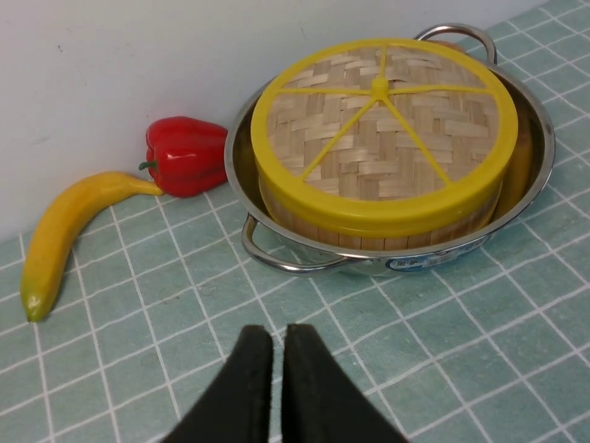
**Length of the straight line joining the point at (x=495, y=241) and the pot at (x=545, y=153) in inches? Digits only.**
3

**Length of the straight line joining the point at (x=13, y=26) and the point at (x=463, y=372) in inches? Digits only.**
17

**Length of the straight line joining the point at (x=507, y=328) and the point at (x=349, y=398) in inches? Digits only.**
15

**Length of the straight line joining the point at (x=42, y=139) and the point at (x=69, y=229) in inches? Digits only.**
3

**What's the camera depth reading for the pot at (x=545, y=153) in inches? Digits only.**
18

